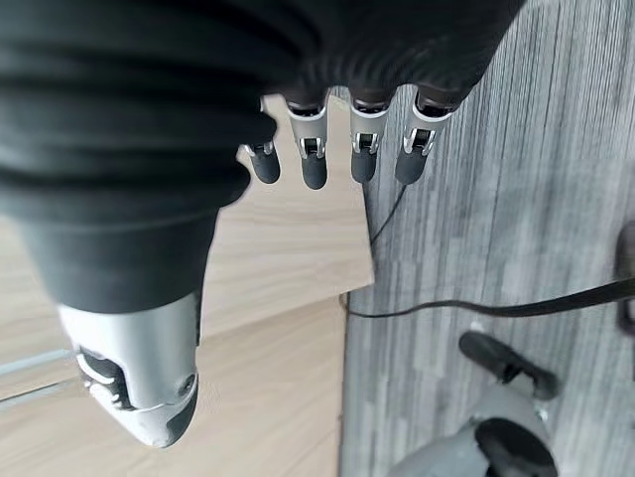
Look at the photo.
[request] Depth estimate for point (594, 456), please.
[reply] 22.7 inches
[request] How far apart are point (441, 426) and point (618, 346) in real space, point to point?
[reply] 16.0 inches
[request] Out of point (74, 424) and point (167, 404), which is closer in?
[reply] point (167, 404)
